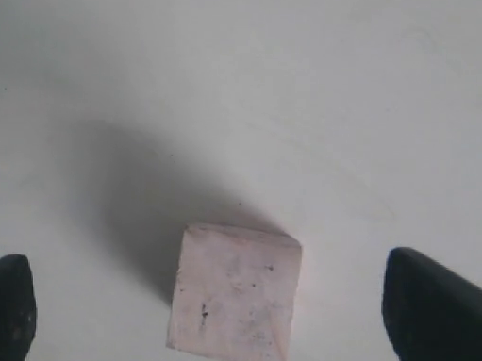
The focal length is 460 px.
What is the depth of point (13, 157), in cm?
21.2
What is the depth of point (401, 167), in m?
0.189
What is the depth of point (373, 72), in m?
0.196
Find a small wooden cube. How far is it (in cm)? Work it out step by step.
Location: (237, 280)
Edge pixels: (176, 286), (293, 306)
Apparent size = √((293 − 176)² + (306 − 286)²) = 119 px
Physical size ≈ 3.9 cm
Depth = focal length × physical size / apparent size = 460 × 3.9 / 119 = 15.1 cm
